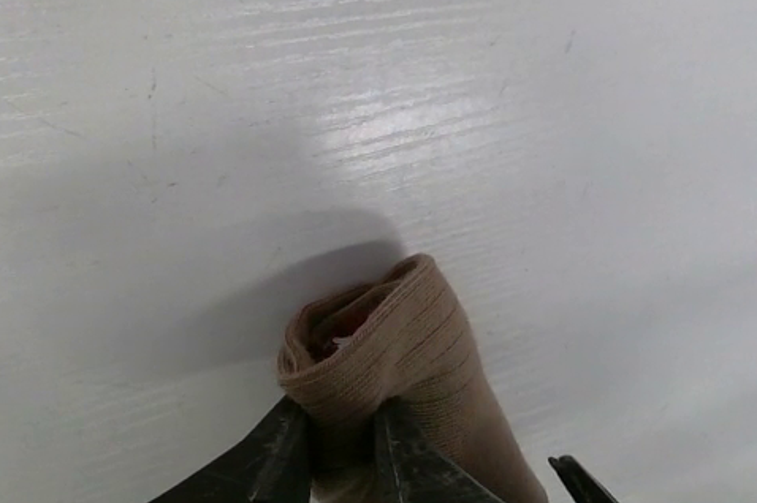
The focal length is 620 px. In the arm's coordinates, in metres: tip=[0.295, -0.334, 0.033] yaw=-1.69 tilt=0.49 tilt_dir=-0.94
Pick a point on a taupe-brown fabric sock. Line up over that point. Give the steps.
Taupe-brown fabric sock: at (388, 339)
Where the gripper would land: (342, 403)
Offset right in the picture ≈ 0.010 m
Offset up in the picture ≈ 0.018 m
Picture right, in the arm's axes = (cos(yaw), sin(yaw)) = (cos(-1.69), sin(-1.69)) = (-0.119, -0.993)
Picture up, in the arm's axes = (-sin(yaw), cos(yaw)) = (0.993, -0.119)
Move = offset right * picture right + offset up * picture up = 0.010 * (-0.119, -0.993) + 0.018 * (0.993, -0.119) = (0.017, -0.012) m
New position = tip + move = (0.295, -0.334) + (0.017, -0.012) = (0.312, -0.346) m
Length of the move = sqrt(0.017^2 + (-0.012)^2) = 0.021 m
Lined up before the move (within 0.02 m)? 0.021 >= 0.02, so no
